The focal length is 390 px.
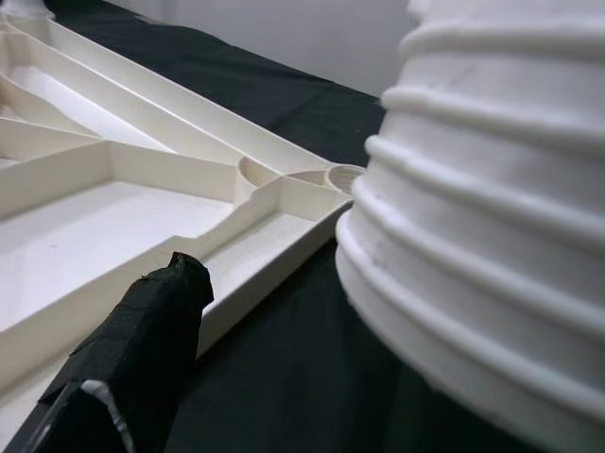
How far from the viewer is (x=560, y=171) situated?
81 mm

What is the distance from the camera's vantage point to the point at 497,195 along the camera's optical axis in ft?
0.28

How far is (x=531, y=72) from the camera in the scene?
85mm

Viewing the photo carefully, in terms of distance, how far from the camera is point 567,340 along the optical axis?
0.08 metres

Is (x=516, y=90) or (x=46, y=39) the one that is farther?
(x=46, y=39)

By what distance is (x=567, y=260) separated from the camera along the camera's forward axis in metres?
0.08

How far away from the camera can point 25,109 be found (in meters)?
0.31

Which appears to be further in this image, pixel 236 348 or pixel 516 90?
pixel 236 348

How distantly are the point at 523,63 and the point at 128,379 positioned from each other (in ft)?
0.33

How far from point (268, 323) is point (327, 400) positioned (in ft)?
0.17

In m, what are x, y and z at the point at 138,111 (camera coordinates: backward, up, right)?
(-0.332, 0.099, -0.148)

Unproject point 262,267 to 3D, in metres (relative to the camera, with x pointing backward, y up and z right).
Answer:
(-0.206, -0.021, -0.025)

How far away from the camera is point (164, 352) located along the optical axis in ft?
0.24

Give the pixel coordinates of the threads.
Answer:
[492, 237]

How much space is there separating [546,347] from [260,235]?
0.627 ft

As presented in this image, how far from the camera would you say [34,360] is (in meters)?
0.16

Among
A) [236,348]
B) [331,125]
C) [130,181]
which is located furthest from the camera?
[331,125]
